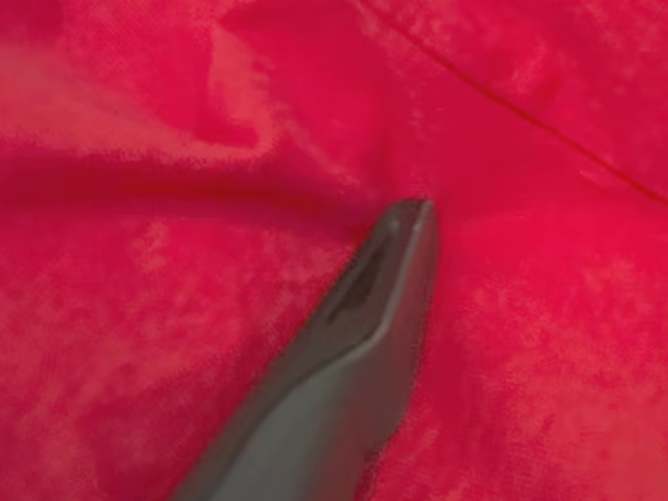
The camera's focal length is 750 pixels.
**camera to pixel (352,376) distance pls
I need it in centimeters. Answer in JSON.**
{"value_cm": 8.0}

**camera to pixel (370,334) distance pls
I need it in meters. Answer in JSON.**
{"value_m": 0.083}

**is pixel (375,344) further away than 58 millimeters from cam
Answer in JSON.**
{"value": true}

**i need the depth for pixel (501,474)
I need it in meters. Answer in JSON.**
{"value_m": 0.086}

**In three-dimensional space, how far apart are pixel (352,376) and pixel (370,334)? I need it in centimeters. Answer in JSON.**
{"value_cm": 0.5}

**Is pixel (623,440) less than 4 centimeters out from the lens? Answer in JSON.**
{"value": false}

